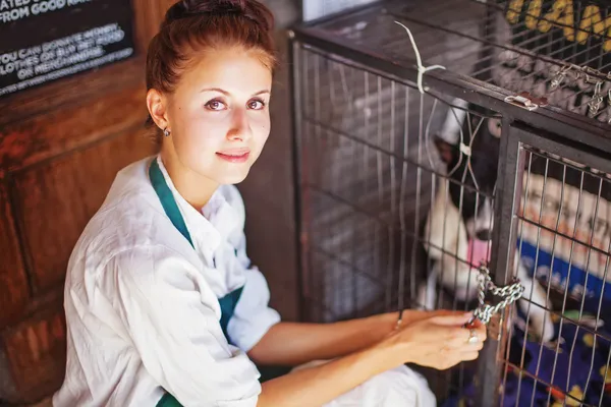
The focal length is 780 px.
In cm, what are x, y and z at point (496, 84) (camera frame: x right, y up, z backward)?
(37, 23, -151)

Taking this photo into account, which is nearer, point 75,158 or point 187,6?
point 187,6

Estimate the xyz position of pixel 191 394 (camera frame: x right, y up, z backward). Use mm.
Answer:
(-193, -324, -1320)

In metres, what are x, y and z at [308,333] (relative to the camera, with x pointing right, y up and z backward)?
(0.01, -0.28, -1.70)

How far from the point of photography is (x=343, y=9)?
1843 millimetres

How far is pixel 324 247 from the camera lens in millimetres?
2105

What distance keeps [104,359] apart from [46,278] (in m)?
0.34

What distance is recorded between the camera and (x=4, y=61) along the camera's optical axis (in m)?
1.41

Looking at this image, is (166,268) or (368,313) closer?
(166,268)

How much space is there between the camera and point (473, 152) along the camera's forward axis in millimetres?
1896

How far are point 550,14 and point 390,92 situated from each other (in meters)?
0.50

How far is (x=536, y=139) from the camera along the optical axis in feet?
4.35

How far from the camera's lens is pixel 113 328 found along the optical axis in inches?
52.4

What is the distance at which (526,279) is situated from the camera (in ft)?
5.97

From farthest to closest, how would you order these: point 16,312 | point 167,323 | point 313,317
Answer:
1. point 313,317
2. point 16,312
3. point 167,323

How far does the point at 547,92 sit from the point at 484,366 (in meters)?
0.57

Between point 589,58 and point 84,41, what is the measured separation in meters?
1.02

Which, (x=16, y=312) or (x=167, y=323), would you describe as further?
(x=16, y=312)

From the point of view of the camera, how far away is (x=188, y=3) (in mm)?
1317

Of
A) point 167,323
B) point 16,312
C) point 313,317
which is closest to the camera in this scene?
point 167,323

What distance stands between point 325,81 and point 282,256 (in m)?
0.49

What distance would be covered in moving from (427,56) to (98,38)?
2.21ft

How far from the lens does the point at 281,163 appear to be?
6.46ft
